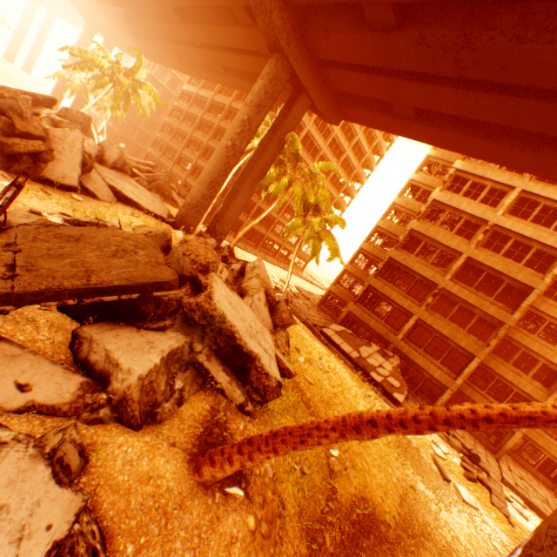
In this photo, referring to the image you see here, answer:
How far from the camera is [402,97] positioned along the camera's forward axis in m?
16.9

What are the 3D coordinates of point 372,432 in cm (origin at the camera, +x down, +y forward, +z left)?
(215, 390, -132)

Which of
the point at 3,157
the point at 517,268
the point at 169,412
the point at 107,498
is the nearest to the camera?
the point at 107,498

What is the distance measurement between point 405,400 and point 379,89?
21026mm

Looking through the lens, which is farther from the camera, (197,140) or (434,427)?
(197,140)

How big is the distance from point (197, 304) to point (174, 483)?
11.0 feet

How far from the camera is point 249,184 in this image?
2183 cm

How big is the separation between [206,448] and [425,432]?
371cm

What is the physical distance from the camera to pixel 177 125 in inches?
1784

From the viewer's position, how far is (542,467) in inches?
1065

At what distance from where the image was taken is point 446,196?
2338cm

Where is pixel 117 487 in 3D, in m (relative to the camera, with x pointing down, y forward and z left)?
(2.80, 3.72, 2.15)

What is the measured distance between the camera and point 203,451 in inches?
196

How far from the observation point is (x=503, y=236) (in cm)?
2267

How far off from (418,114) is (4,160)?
72.6 ft

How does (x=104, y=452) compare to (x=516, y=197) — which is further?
(x=516, y=197)

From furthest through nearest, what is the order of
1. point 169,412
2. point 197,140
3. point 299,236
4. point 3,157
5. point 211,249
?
point 299,236, point 197,140, point 3,157, point 211,249, point 169,412

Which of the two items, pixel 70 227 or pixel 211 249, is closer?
pixel 70 227

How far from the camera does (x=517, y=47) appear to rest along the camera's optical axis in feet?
34.8

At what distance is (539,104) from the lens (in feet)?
39.5

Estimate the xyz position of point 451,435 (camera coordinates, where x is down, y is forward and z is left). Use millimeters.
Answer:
(11105, 19688, -12212)

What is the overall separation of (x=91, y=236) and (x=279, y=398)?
6094 mm

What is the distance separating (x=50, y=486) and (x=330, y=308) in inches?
1353
